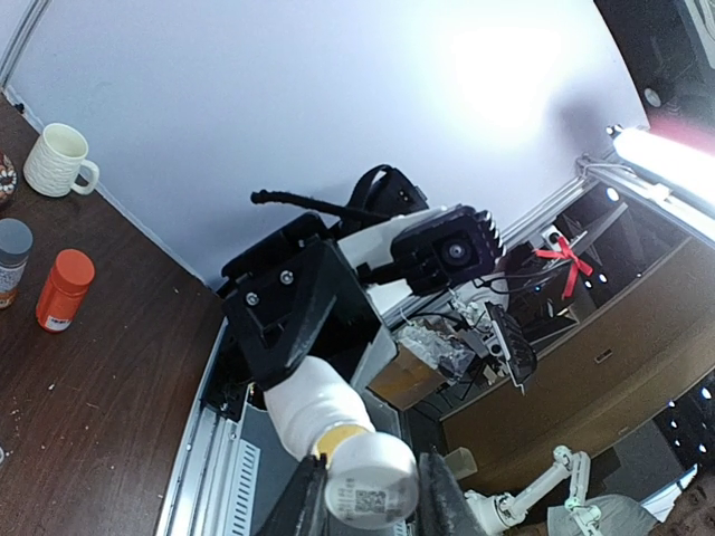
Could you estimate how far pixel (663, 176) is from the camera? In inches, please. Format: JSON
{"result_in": 16.5}
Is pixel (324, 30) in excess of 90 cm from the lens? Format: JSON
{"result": false}
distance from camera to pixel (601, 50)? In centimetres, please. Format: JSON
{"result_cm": 54.4}
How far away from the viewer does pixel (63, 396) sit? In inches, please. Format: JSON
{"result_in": 12.9}
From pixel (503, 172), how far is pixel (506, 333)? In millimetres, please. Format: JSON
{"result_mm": 307}
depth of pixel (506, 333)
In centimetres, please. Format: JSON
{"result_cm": 66.6}
